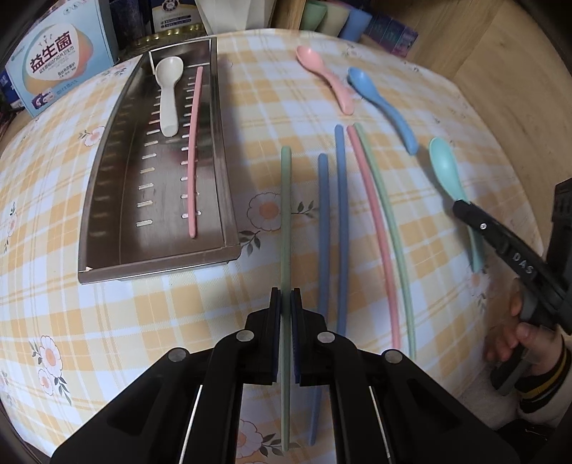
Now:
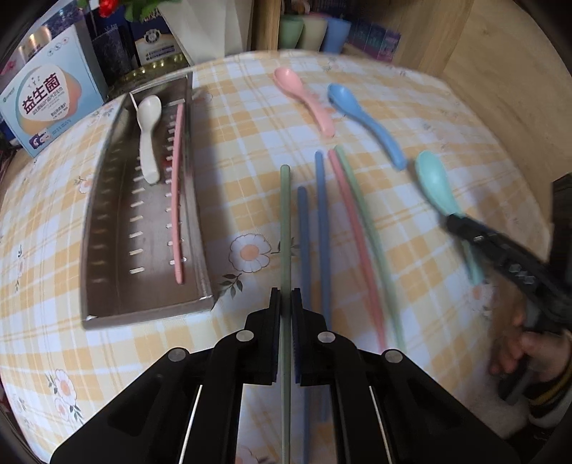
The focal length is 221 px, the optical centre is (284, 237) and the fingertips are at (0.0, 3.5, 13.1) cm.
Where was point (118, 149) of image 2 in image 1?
[130, 104]
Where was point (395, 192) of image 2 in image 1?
[407, 173]
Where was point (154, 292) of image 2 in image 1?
[162, 246]
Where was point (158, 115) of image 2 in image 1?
[180, 74]
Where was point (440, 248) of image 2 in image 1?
[446, 231]
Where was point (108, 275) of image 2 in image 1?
[111, 228]
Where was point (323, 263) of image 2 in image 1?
[342, 227]
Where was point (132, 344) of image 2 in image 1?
[132, 305]
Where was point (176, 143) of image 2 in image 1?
[195, 101]
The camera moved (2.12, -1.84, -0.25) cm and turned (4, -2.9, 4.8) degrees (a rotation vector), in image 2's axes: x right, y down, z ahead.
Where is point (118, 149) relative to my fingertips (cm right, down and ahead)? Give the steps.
Match in image 1: (130, 104)
Lens distortion: too large to triangulate
Depth by eye ~ 16.8 cm
Right of the camera ~ -17.3 cm
Down from the camera ~ -9.2 cm
Offset = (right, down, depth) - fingertips = (-17.3, -9.2, 16.8) - (0.0, 3.5, 13.1) = (-17.3, -12.7, 3.7) cm
Between the fingers? no
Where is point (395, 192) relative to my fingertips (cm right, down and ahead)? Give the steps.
Match in image 1: (407, 173)
Lens distortion: too large to triangulate
Depth by eye ~ 19.3 cm
Right of the camera ~ 10.8 cm
Down from the camera ~ -4.4 cm
Offset = (right, down, depth) - fingertips = (10.8, -4.4, 19.3) - (0.0, 3.5, 13.1) = (10.8, -7.9, 6.2) cm
Between the fingers? no
